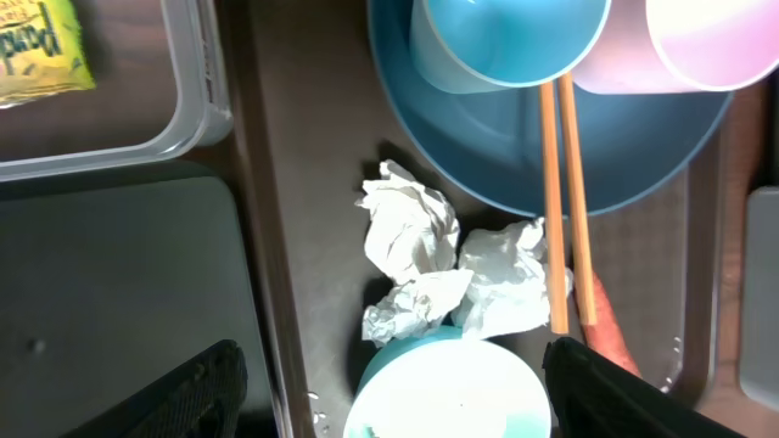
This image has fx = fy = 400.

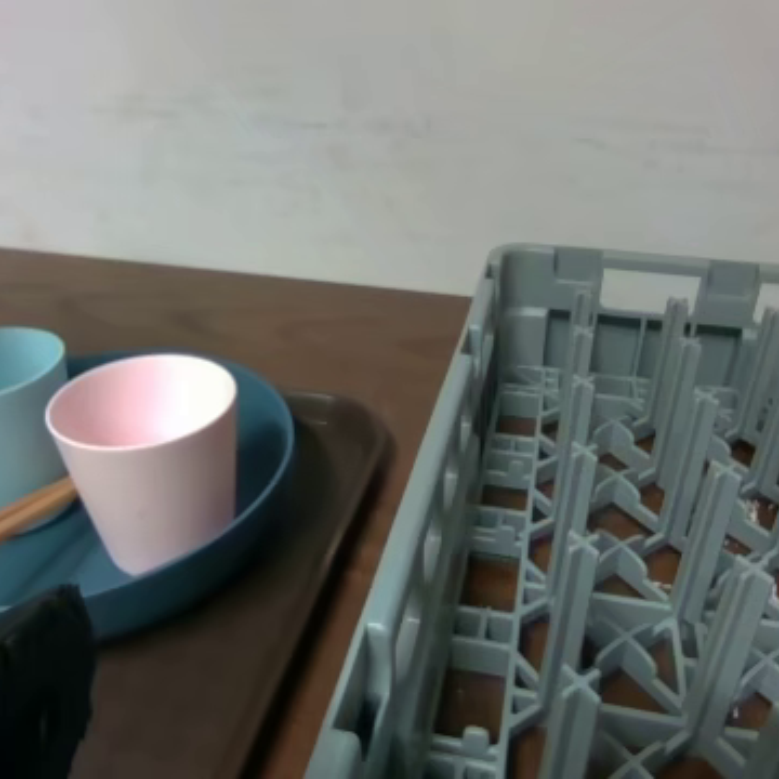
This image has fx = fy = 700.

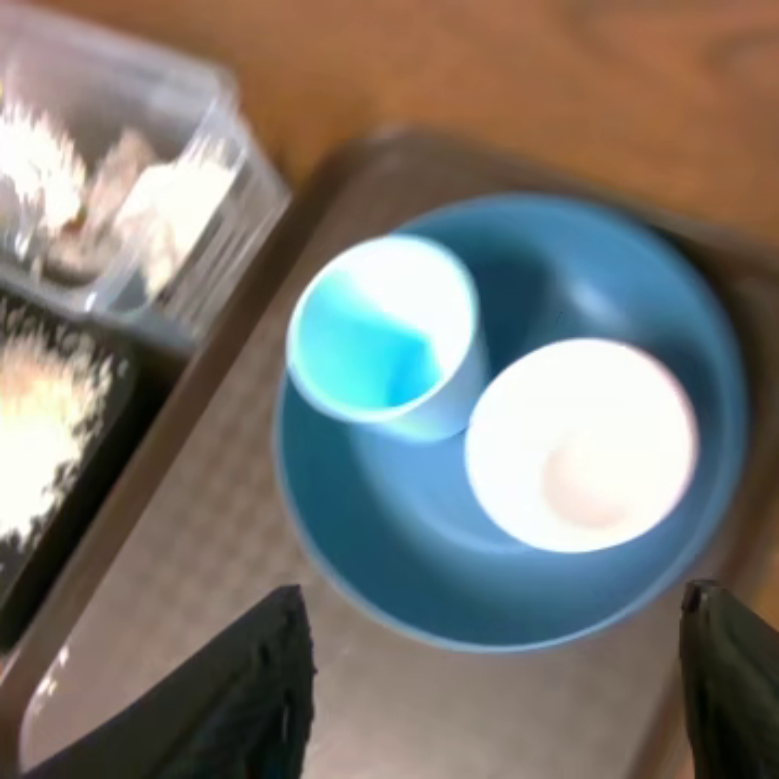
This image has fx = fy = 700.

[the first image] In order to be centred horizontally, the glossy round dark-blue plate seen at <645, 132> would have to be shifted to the left.
